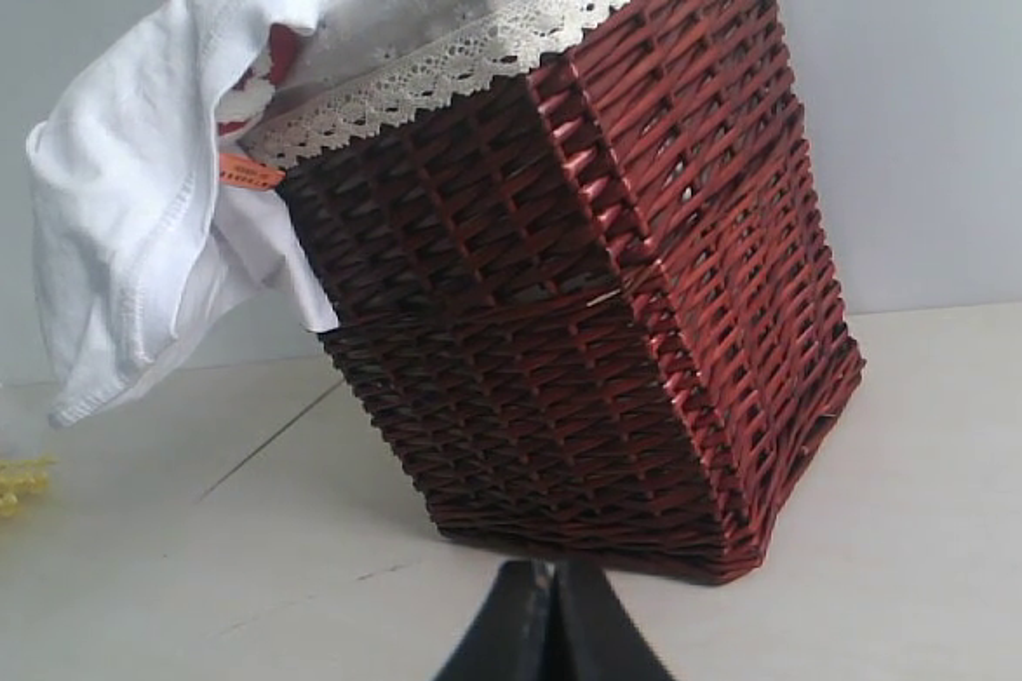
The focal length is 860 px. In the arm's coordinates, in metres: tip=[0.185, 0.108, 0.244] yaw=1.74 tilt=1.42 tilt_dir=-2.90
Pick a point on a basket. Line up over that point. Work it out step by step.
Basket: at (603, 314)
Where the gripper would land: below the picture
Error right in the picture ≈ -0.013 m
Error up in the picture ≈ 0.308 m
Picture right, in the arm's axes = (cos(yaw), sin(yaw)) = (cos(1.74), sin(1.74)) = (-0.168, 0.986)
Picture up, in the arm's axes = (-sin(yaw), cos(yaw)) = (-0.986, -0.168)
Move = error right · picture right + error up · picture up = -0.013 · (-0.168, 0.986) + 0.308 · (-0.986, -0.168) = (-0.302, -0.065) m
New position = tip + move = (0.185, 0.108) + (-0.302, -0.065) = (-0.117, 0.043) m
Distance to move = √((-0.302)² + (-0.065)²) = 0.309 m
Lined up already (within 0.02 m)? 0.309 ≥ 0.02, so no
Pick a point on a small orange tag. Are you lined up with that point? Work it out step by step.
Small orange tag: at (251, 169)
Where the gripper would land: below the picture
Error right in the picture ≈ -0.169 m
Error up in the picture ≈ 0.390 m
Picture right, in the arm's axes = (cos(yaw), sin(yaw)) = (cos(1.74), sin(1.74)) = (-0.168, 0.986)
Picture up, in the arm's axes = (-sin(yaw), cos(yaw)) = (-0.986, -0.168)
Move = error right · picture right + error up · picture up = -0.169 · (-0.168, 0.986) + 0.390 · (-0.986, -0.168) = (-0.356, -0.232) m
New position = tip + move = (0.185, 0.108) + (-0.356, -0.232) = (-0.171, -0.124) m
Distance to move = √((-0.356)² + (-0.232)²) = 0.425 m
Lined up (within 0.02 m)? 0.425 ≥ 0.02, so no
